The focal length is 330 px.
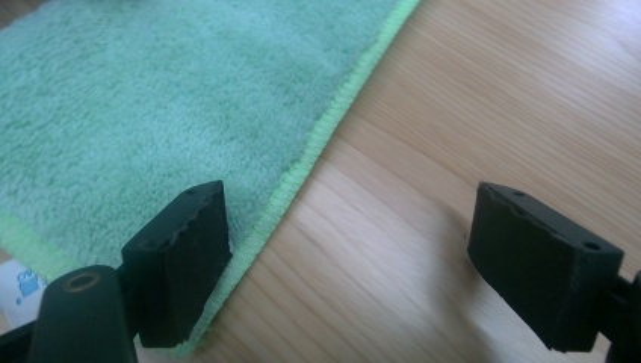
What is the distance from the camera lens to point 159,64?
0.12 meters

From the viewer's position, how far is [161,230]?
0.217 feet

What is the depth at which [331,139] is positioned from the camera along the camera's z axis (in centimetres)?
11.4

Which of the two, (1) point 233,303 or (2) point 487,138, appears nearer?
(1) point 233,303

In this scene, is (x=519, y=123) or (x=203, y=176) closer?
(x=203, y=176)

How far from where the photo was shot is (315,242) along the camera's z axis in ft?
0.35

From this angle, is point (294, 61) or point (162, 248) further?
point (294, 61)

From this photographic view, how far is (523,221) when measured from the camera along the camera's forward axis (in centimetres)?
7.0

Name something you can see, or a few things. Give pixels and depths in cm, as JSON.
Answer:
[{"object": "small white tag", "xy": [18, 291], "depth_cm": 8.8}]

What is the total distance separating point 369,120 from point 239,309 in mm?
79

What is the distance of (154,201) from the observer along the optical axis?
9.6 centimetres

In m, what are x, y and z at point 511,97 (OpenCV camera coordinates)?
(0.075, -0.033, 0.127)

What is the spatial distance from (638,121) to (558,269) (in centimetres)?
10.4

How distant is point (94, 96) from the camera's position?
0.11 m

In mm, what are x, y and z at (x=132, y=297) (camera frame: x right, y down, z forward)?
(-35, 22, 62)

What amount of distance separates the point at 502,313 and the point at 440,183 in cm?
4.4

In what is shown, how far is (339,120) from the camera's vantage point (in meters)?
0.11
